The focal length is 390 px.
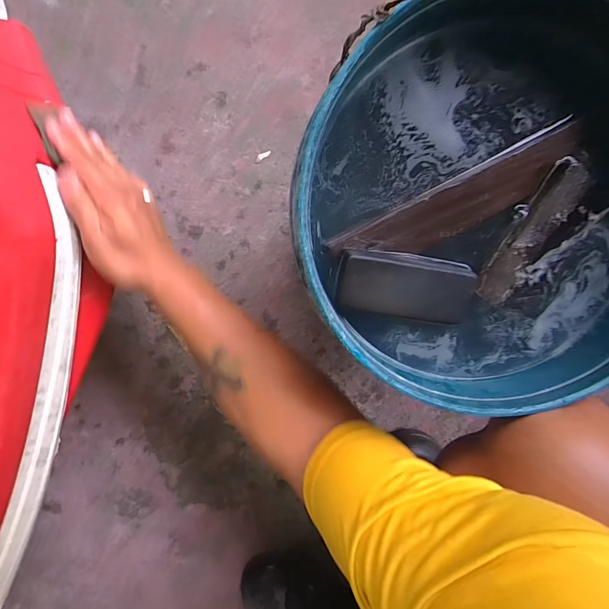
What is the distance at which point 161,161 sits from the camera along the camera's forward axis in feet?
1.809

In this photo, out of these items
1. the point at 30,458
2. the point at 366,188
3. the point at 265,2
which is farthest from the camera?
the point at 265,2

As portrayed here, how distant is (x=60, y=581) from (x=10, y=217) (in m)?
0.671

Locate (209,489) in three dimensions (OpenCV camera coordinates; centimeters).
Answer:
(-15.9, 31.0, 64.4)

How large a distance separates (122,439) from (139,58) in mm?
563

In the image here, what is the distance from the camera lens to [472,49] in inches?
11.78

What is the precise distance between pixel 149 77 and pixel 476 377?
563 mm

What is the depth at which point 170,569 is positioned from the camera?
66.1 centimetres

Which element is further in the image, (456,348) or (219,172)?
(219,172)

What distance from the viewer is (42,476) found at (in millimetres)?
414

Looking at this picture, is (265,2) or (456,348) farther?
(265,2)

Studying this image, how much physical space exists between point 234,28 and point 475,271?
483mm

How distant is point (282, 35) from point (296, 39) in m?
0.020

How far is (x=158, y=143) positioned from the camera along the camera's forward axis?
1.796ft

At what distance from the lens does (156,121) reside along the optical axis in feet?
1.784

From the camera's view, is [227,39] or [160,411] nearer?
[227,39]

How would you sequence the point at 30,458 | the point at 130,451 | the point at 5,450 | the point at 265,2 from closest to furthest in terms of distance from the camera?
the point at 5,450
the point at 30,458
the point at 265,2
the point at 130,451

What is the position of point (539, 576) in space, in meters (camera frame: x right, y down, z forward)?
(0.113, 0.131, 0.186)

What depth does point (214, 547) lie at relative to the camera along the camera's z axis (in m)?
0.655

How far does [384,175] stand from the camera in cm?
31.2

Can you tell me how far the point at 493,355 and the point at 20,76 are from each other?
0.480 meters

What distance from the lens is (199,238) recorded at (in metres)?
0.571

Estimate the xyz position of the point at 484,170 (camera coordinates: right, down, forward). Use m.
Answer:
(0.144, -0.107, 0.307)
